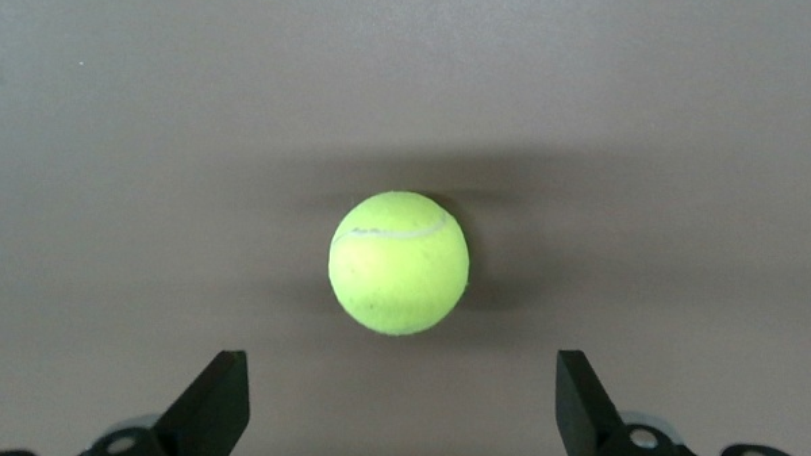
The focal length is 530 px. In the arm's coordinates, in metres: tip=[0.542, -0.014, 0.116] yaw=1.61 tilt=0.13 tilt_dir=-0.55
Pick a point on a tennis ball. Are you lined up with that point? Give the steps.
Tennis ball: at (400, 260)
Going straight down, the gripper lands at: (426, 264)
Error right in the image ≈ -0.011 m
Error up in the image ≈ 0.002 m
Image right, in the arm's axes = (cos(yaw), sin(yaw)) = (cos(1.61), sin(1.61)) = (-0.039, 0.999)
Image up, in the arm's axes = (-sin(yaw), cos(yaw)) = (-0.999, -0.039)
Move = error right * image right + error up * image up = -0.011 * (-0.039, 0.999) + 0.002 * (-0.999, -0.039) = (-0.002, -0.011) m
New position = tip + move = (0.542, -0.014) + (-0.002, -0.011) = (0.540, -0.025) m
Length of the move = sqrt((-0.002)^2 + (-0.011)^2) = 0.011 m
Lined up (within 0.02 m)? 0.011 < 0.02, so yes
